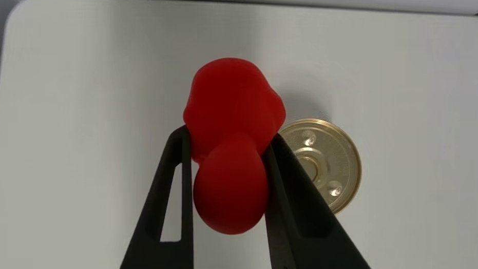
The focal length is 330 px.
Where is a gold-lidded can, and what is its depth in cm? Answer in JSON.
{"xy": [322, 163], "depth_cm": 22.0}
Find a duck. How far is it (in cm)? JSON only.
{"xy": [232, 145], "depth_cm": 9.5}
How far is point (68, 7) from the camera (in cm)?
27.3
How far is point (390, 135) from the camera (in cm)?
25.5
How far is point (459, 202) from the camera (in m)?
0.248
